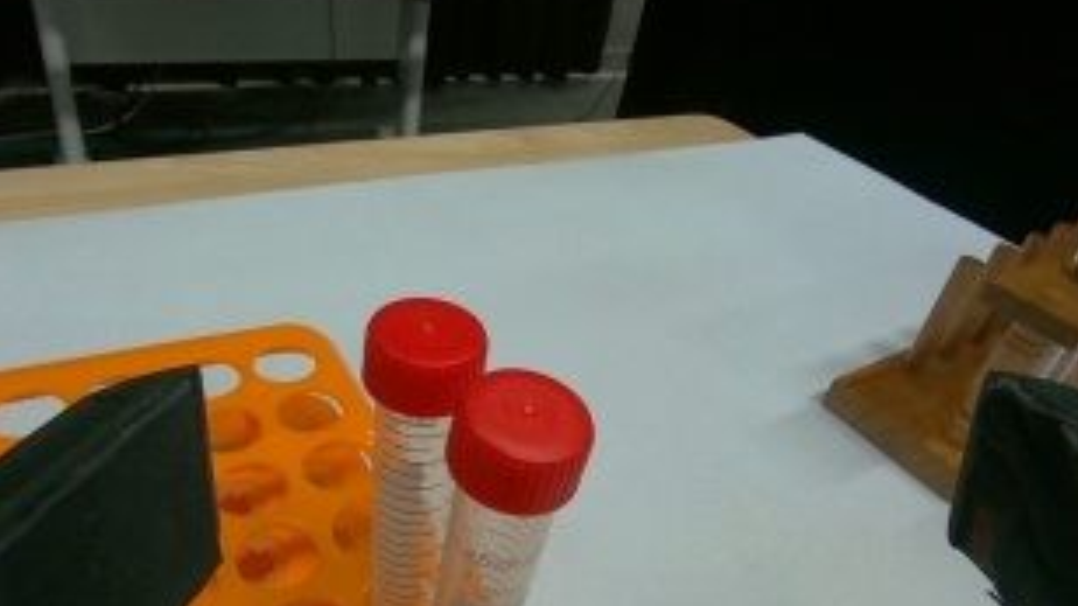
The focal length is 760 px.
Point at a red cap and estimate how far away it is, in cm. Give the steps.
Position in the image: (519, 446)
Edge pixels: (497, 510), (541, 377)
Apparent span = √((541 - 497)² + (510 - 377)²) = 140 px
Real span ≈ 2.1 cm
Depth = focal length · real span / apparent span = 760 · 2.1 / 140 = 11.4 cm
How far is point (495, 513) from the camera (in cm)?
11.1
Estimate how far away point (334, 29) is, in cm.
173.9
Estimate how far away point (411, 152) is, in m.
0.53
